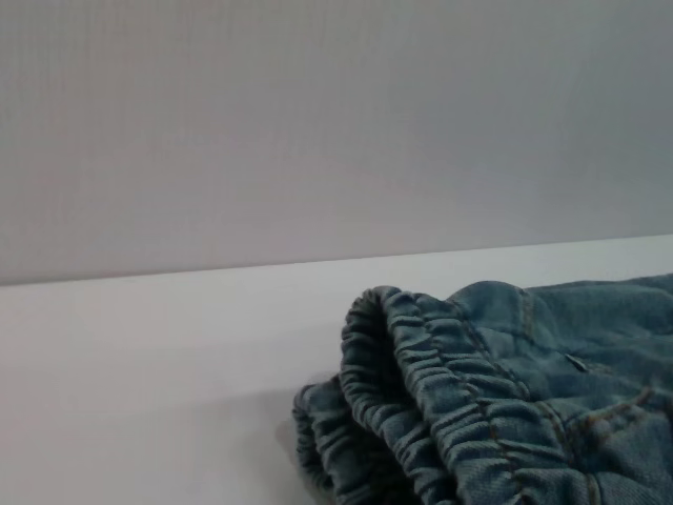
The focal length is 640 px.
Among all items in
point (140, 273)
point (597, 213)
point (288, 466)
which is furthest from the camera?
point (597, 213)

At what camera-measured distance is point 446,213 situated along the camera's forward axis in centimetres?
41.8

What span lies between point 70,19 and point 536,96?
0.865 feet

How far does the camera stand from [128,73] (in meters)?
0.288

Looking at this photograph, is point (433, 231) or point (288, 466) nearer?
point (288, 466)

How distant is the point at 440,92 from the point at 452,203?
0.081 metres

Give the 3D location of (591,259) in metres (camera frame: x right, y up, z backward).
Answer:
(0.188, -0.001, -0.469)

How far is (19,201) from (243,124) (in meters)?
0.111

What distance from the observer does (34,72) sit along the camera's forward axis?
0.273 metres

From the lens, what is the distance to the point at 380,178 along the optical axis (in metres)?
0.379

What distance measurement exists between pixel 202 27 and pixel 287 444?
0.608ft

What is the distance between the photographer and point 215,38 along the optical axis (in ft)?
0.964

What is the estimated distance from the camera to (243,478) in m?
0.244

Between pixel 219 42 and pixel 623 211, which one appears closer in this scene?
pixel 219 42

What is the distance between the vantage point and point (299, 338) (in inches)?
12.79

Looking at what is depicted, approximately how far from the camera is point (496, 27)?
0.353m

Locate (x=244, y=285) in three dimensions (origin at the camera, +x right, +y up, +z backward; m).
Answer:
(-0.049, -0.015, -0.358)
